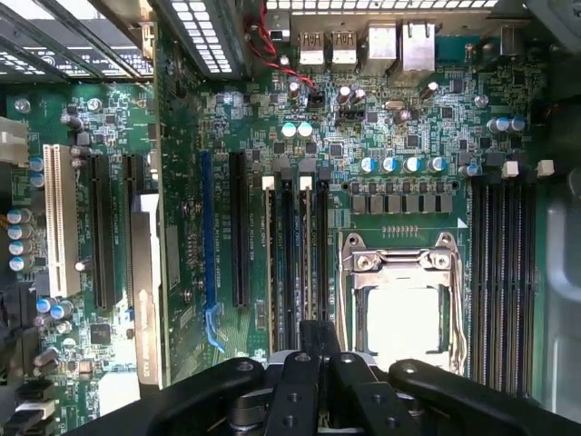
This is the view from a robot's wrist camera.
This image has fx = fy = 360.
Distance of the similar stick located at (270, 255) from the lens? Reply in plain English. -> That's 20.6 centimeters.
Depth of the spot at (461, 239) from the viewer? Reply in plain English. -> 21.6 centimeters from the camera.
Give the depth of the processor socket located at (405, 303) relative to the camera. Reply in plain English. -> About 21.1 centimeters from the camera.
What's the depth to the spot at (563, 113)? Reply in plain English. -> About 20.0 centimeters.
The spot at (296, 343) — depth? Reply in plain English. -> About 21.4 centimeters.
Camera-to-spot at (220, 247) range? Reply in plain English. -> Its depth is about 21.4 centimeters.
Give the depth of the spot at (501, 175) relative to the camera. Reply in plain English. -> Maybe 20.0 centimeters.
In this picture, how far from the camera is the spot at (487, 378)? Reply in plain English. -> Its depth is about 21.9 centimeters.
